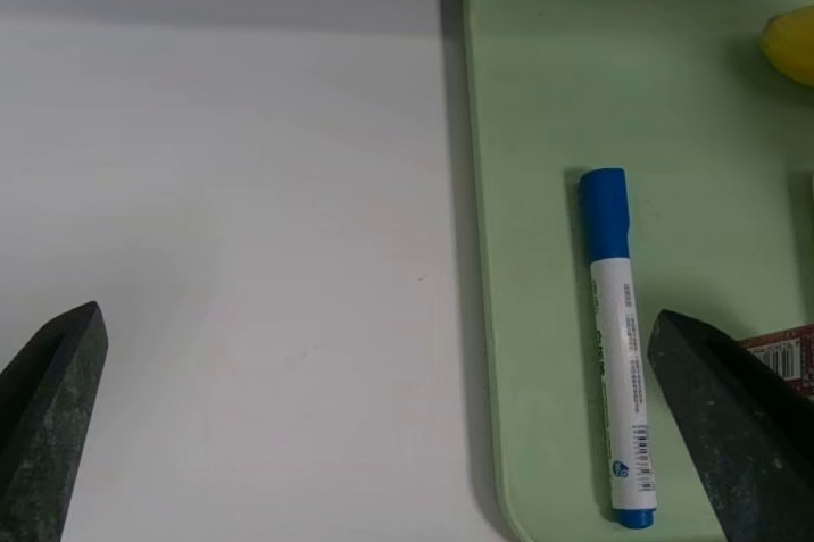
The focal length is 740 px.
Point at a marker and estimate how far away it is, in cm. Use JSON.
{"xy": [599, 189], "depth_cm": 29.9}
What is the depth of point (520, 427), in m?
0.292
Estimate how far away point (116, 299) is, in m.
0.276
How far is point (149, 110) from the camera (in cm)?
28.9
